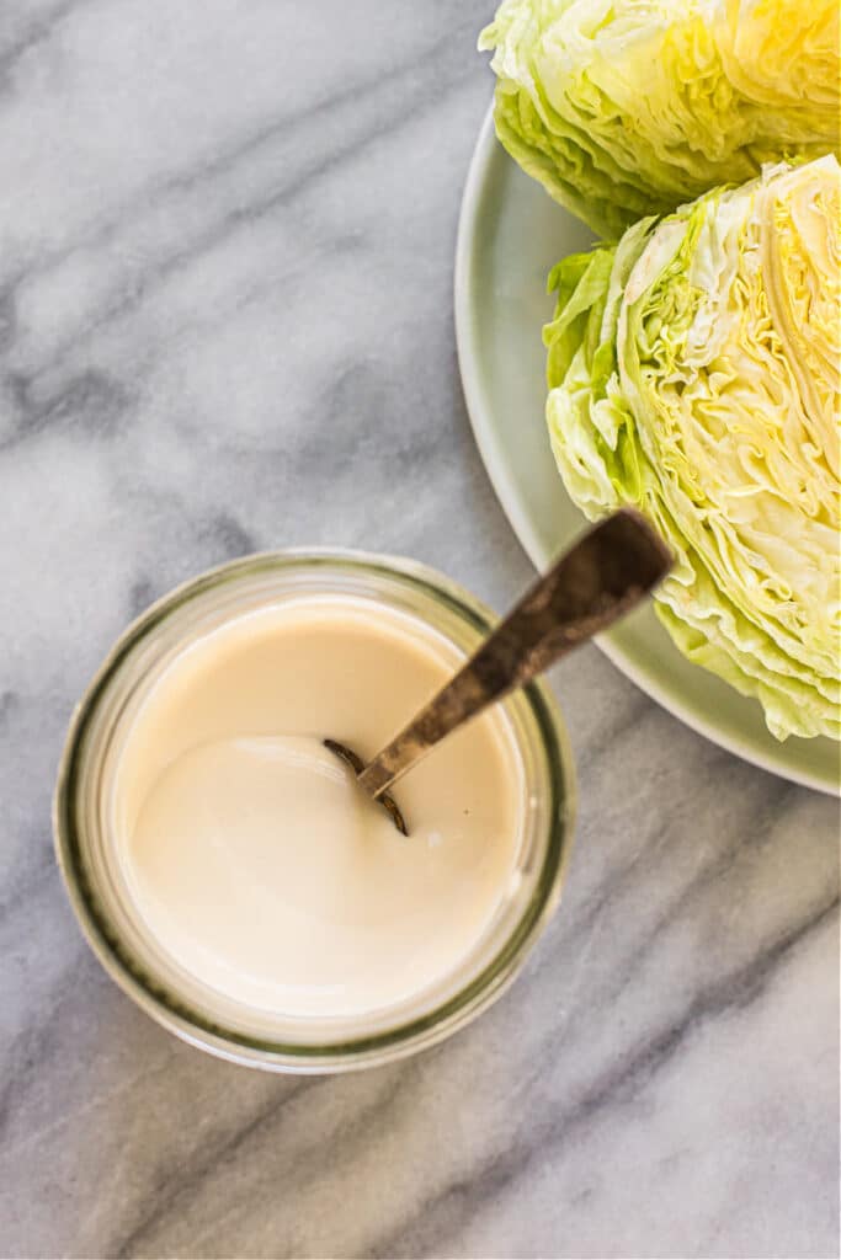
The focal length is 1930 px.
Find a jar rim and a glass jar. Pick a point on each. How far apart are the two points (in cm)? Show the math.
Jar rim: at (378, 1039), depth: about 34.2 cm
Glass jar: at (99, 827), depth: about 34.9 cm
Difference in the image plane: about 6.3 cm
Depth difference = 34.9 - 34.2 = 0.7 cm
Total distance = sqrt(difference in the image plane^2 + depth difference^2) = sqrt(6.3^2 + 0.7^2) = 6.3 cm
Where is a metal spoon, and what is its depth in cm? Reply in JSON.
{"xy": [528, 641], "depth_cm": 26.9}
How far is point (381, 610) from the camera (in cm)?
36.0
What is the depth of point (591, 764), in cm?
40.5
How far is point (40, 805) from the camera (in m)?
0.39
